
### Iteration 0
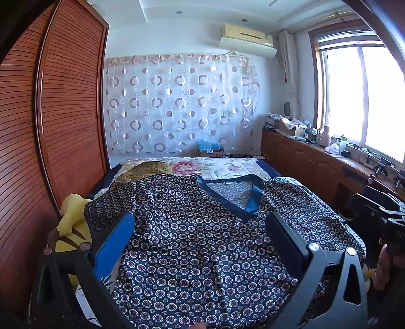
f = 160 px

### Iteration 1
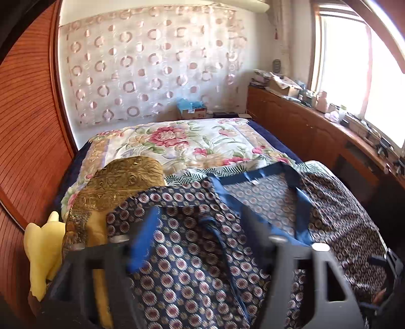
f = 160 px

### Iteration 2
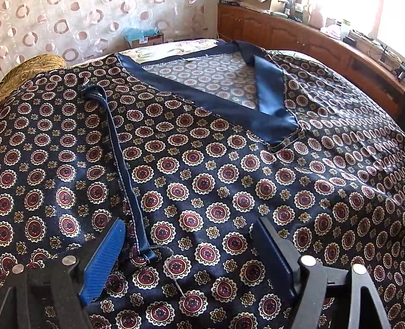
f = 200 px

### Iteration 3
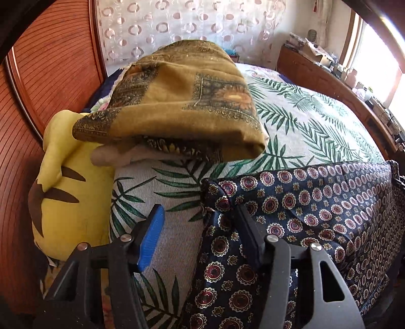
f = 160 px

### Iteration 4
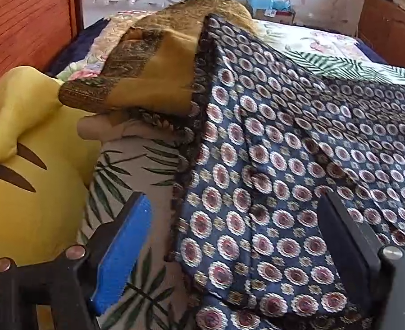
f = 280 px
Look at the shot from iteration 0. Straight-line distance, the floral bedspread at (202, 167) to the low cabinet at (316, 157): 4 ft.
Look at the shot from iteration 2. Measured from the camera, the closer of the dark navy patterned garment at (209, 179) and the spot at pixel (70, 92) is the dark navy patterned garment at (209, 179).
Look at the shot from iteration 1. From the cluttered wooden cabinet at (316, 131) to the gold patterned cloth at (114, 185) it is 5 ft.
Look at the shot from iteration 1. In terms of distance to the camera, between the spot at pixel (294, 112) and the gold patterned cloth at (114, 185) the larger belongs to the spot at pixel (294, 112).
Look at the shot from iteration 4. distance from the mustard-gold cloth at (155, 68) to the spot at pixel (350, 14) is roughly 7 ft
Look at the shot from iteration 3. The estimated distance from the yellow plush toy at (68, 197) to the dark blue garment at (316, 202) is 1 ft.
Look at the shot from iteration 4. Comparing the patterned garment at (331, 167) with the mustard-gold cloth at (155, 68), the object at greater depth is the mustard-gold cloth.
